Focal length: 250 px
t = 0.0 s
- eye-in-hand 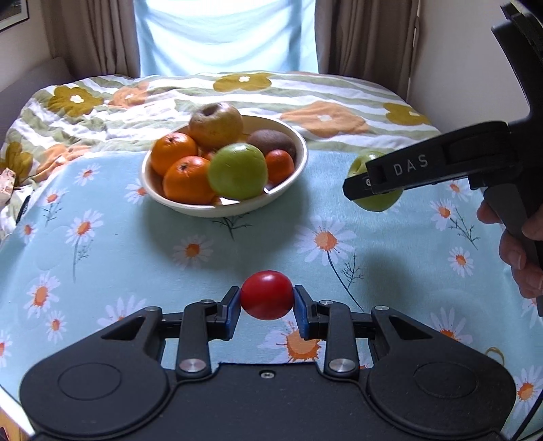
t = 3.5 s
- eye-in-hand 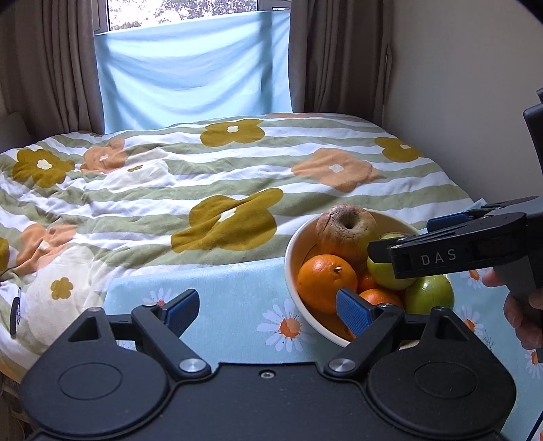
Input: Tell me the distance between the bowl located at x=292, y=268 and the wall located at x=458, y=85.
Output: 110.0 centimetres
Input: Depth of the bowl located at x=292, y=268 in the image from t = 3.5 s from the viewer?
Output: 26.1 centimetres
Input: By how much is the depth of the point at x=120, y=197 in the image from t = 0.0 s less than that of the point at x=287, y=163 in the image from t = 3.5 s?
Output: 54.1 centimetres
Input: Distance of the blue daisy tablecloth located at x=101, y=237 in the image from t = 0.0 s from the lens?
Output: 24.6 centimetres
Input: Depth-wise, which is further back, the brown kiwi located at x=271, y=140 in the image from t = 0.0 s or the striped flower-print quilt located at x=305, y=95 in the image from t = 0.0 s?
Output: the striped flower-print quilt
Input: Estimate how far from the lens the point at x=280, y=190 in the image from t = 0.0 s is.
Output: 23.4 centimetres
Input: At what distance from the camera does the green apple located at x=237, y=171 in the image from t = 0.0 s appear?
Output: 21.1 centimetres
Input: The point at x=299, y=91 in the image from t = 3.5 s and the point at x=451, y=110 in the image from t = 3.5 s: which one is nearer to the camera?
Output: the point at x=451, y=110 in the image from t = 3.5 s
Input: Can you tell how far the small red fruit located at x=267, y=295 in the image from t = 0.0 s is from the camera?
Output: 13.0 centimetres
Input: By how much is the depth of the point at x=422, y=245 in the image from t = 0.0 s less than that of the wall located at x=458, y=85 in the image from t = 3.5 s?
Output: 44.8 centimetres
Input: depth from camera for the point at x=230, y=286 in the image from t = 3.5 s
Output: 28.1 centimetres
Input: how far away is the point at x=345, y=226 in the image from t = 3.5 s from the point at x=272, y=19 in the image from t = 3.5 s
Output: 139.1 centimetres
